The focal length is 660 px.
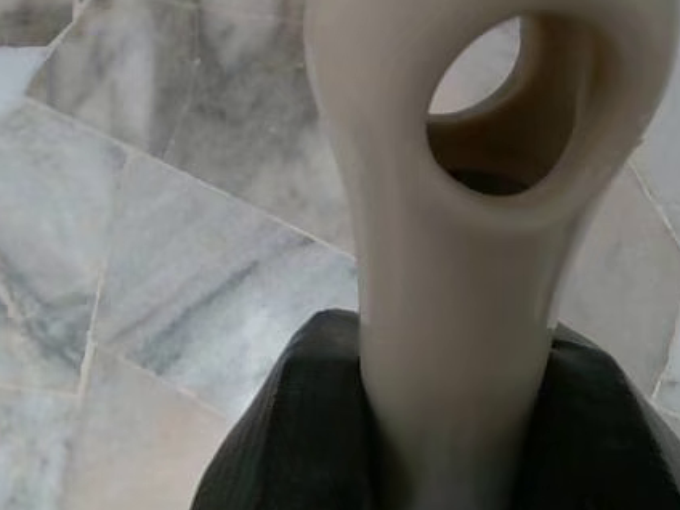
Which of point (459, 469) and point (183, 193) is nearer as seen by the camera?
point (459, 469)

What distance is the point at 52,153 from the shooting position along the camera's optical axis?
740 mm

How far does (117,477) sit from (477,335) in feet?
2.291

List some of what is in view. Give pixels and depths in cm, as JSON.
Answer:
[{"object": "cream handle", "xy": [483, 149], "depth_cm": 6.6}]

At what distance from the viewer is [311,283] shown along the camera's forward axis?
687 mm

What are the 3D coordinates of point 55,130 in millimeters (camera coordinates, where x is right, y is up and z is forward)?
(-311, 136, 745)

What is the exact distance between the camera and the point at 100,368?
27.39 inches

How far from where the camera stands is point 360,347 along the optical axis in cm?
7.0

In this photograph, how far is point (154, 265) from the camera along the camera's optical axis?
0.706m

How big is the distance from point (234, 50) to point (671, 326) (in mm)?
554

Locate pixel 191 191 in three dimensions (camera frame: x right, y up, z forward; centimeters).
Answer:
(-15.8, 6.7, 71.6)

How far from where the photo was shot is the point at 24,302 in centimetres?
71.6

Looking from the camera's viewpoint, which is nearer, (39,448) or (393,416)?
(393,416)

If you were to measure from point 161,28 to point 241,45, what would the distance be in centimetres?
9.4

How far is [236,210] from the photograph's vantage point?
707 mm

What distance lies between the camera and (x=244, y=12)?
0.750 m

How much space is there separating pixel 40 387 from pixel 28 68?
0.354 m
